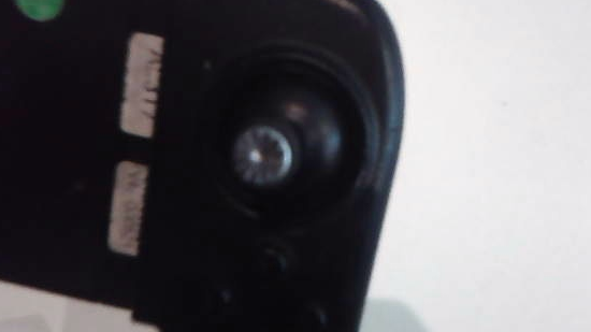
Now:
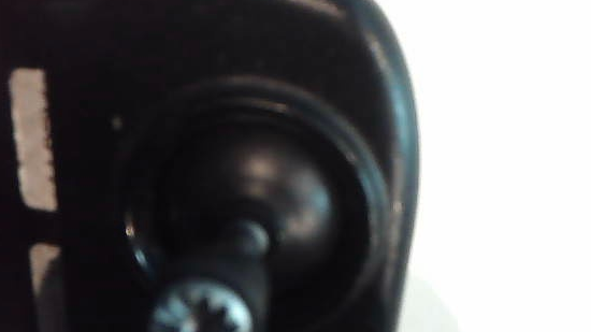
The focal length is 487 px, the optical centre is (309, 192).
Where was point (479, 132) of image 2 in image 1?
[460, 111]
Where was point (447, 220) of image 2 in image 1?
[432, 181]
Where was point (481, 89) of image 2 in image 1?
[463, 78]
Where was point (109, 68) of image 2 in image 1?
[204, 30]
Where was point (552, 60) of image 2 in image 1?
[518, 59]
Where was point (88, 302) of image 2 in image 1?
[170, 191]
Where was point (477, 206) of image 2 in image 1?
[456, 171]
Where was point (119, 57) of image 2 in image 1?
[211, 23]
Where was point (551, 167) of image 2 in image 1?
[515, 143]
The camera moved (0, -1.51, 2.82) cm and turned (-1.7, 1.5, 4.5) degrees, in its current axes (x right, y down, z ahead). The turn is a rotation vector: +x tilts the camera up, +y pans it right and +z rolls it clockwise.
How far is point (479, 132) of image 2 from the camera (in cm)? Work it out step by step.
Match in image 1: (460, 111)
Lens distortion: small
Without the rotation = (460, 111) rotated by (1.7, -1.5, -4.5) degrees = (440, 86)
Disparity in y = 86 - 132 = -46 px
Pixels from centre = 86 - 192 = -106 px
Depth = (focal length × move down - pixels from centre × move ahead) / disparity = (487 × (-1.51) - (-106) × 2.82) / (-46) = (-735.37 - (-298.92)) / (-46) = -436.45 / (-46) = 9.5 cm
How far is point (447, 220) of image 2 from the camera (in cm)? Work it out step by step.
Match in image 1: (432, 181)
Lens distortion: small
Without the rotation = (432, 181) rotated by (1.7, -1.5, -4.5) degrees = (417, 158)
Disparity in y = 158 - 220 = -62 px
Pixels from centre = 158 - 192 = -34 px
Depth = (focal length × move down - pixels from centre × move ahead) / disparity = (487 × (-1.51) - (-34) × 2.82) / (-62) = (-735.37 - (-95.88)) / (-62) = -639.49 / (-62) = 10.3 cm
